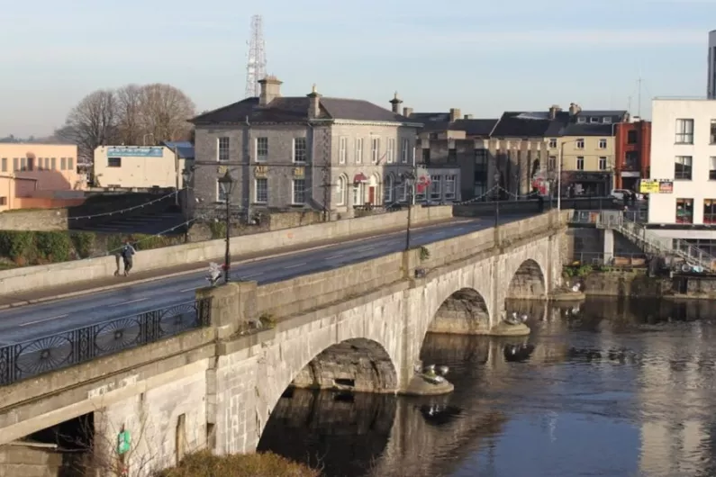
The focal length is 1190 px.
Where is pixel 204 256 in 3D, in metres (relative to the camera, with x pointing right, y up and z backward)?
(-6.67, -0.77, -52.00)

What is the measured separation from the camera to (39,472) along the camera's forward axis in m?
27.5

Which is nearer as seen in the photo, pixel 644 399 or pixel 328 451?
pixel 328 451

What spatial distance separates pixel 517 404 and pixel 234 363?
2226cm

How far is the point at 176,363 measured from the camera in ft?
97.2

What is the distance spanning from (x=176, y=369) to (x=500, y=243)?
136 ft

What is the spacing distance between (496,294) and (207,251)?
22.8m

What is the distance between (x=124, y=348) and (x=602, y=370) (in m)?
36.6

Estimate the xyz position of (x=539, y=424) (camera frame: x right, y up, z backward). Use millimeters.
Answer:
(7337, -7538, -48375)

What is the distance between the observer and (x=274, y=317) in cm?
3594

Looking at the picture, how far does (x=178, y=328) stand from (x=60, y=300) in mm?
8374

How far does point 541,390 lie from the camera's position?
181 ft

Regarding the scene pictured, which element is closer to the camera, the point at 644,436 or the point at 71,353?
the point at 71,353

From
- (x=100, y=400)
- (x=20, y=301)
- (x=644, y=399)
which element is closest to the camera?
(x=100, y=400)

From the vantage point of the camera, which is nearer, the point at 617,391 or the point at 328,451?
the point at 328,451

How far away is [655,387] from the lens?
55844 mm

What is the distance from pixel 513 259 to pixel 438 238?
6.02 meters

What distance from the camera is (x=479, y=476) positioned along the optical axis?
41.3 meters

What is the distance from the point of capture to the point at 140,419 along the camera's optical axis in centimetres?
2831

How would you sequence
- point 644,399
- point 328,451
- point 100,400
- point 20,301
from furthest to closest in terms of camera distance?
point 644,399 → point 328,451 → point 20,301 → point 100,400

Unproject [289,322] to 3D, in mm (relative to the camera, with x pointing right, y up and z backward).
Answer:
(-2129, -2619, -37125)

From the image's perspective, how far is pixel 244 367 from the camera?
110ft

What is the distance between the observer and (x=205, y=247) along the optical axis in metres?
52.0
